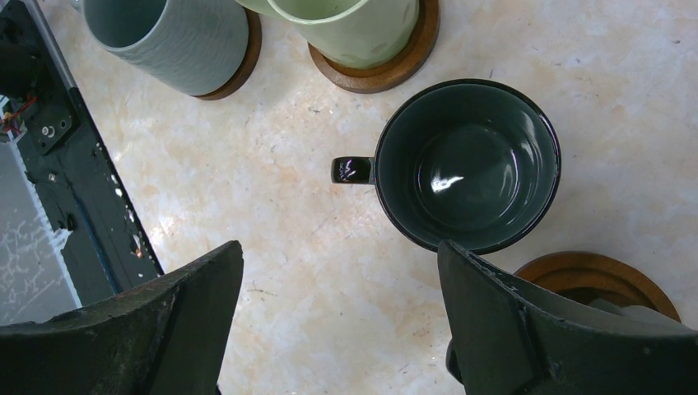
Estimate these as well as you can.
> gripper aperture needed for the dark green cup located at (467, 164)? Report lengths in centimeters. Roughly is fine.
The dark green cup located at (467, 164) is roughly 9 centimeters across.
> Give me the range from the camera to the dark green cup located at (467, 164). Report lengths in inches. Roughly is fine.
The estimated depth of the dark green cup located at (467, 164) from the camera is 10 inches.
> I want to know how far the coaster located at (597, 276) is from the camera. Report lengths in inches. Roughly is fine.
The coaster located at (597, 276) has a depth from the camera of 9 inches.
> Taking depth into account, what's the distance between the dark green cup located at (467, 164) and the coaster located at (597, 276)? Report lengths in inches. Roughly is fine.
Measured point to point, the dark green cup located at (467, 164) and the coaster located at (597, 276) are 4 inches apart.
